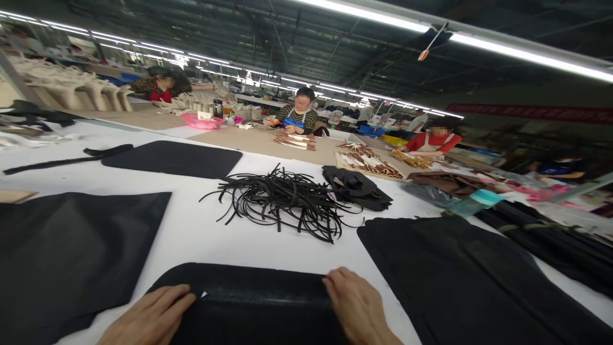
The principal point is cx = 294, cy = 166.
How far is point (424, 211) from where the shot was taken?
0.699 meters

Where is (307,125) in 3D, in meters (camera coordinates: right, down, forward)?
(0.135, -0.550, 1.514)

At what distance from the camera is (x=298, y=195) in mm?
489

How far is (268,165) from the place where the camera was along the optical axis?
75.7 centimetres

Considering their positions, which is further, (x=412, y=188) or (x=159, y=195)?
(x=412, y=188)

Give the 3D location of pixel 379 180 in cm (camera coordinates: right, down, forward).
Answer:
(52.3, 11.7, 91.4)

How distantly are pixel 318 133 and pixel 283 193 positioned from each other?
74.02 inches

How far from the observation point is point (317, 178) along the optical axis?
74.8 centimetres

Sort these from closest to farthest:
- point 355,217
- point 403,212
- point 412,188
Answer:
1. point 355,217
2. point 403,212
3. point 412,188

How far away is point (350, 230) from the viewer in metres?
0.478

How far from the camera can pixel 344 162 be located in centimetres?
105.6

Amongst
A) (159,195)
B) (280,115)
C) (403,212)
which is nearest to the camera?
(159,195)

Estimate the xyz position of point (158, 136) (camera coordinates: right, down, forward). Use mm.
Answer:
(-736, -213, 805)

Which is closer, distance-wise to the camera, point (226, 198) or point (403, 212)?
point (226, 198)

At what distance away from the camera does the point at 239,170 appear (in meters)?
0.656

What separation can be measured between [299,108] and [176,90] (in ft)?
5.116

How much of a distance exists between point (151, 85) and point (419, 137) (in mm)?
3191

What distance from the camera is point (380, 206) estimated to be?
602 millimetres

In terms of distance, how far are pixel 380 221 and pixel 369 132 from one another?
524.5 cm

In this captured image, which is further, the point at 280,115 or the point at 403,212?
the point at 280,115

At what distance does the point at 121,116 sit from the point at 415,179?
77.55 inches

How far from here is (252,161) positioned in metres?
0.769

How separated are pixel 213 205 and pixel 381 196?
66.7cm
